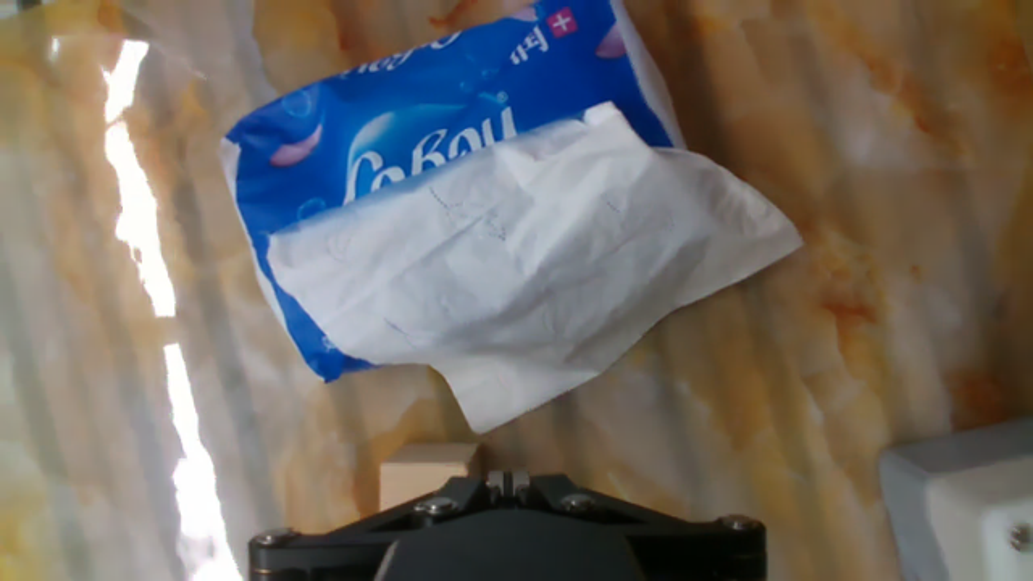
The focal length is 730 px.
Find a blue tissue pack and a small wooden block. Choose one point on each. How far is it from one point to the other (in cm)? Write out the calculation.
Blue tissue pack: pixel (393, 118), depth ≈ 22.7 cm
Small wooden block: pixel (422, 467), depth ≈ 24.8 cm
Difference across the image ≈ 11.4 cm
Depth difference = 24.8 − 22.7 = 2.1 cm
Distance = √(difference across the image² + depth difference²) = √(11.4² + 2.1²) = 11.6 cm
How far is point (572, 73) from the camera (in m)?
0.224
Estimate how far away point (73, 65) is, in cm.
28.4
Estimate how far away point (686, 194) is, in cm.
22.0
